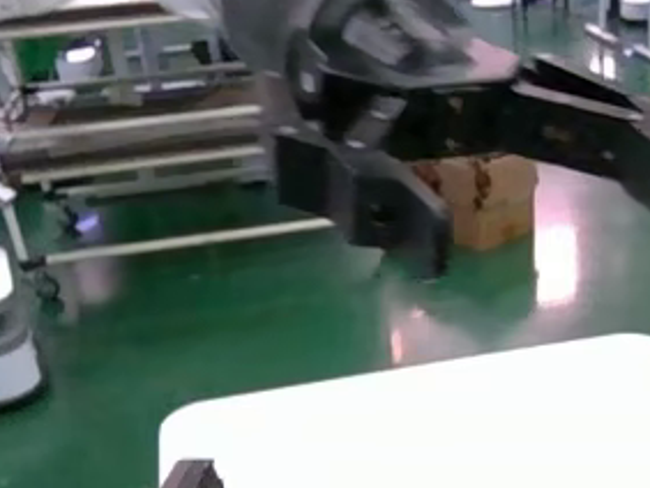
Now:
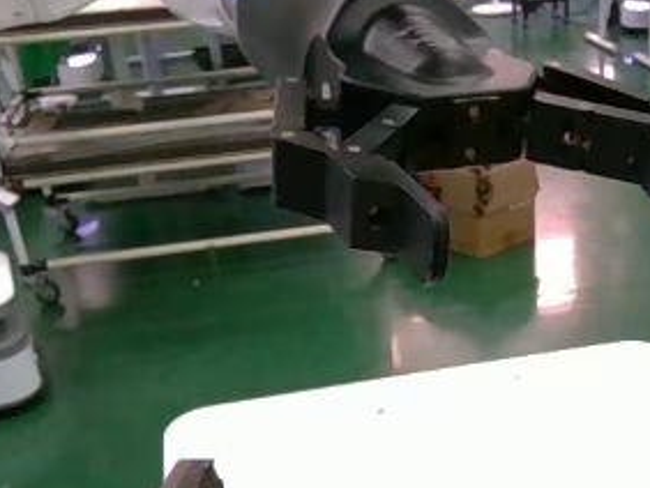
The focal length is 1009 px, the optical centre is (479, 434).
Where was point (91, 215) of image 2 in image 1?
[90, 210]
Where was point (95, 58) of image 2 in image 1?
[94, 53]
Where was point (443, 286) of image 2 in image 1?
[445, 280]
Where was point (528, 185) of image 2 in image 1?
[527, 178]
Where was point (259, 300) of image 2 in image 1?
[258, 294]
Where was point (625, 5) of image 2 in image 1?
out of view
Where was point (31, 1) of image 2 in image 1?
out of view
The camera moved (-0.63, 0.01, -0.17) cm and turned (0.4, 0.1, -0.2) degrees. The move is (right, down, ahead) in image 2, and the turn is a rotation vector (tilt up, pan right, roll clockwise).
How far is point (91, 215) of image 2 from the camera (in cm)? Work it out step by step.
Match in image 1: (90, 210)
Lens distortion: small
With the camera's turn undone = (90, 210) rotated by (-0.4, -0.1, 0.2) degrees = (89, 216)
Shift in x = 89 − 91 = -2 px, too small to triangulate
Depth by eye ≈ 374.3 cm
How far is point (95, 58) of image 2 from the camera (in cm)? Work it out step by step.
Match in image 1: (94, 53)
Lens distortion: small
With the camera's turn undone = (94, 53) rotated by (-0.4, -0.1, 0.2) degrees = (94, 59)
Shift in x = 94 − 95 = -1 px, too small to triangulate
Depth by eye ≈ 370.0 cm
